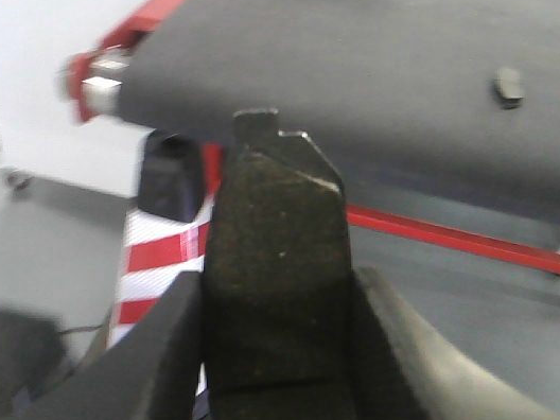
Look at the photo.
The surface at column 192, row 193 is at a depth of 0.817 meters.
Seen from the camera, the surface at column 47, row 192 lies at a depth of 1.517 meters.
From the surface at column 192, row 193 to the surface at column 407, row 14 it is 0.497 meters.
Of the pair the surface at column 234, row 79 and the surface at column 118, row 364, the one farther out is the surface at column 234, row 79.
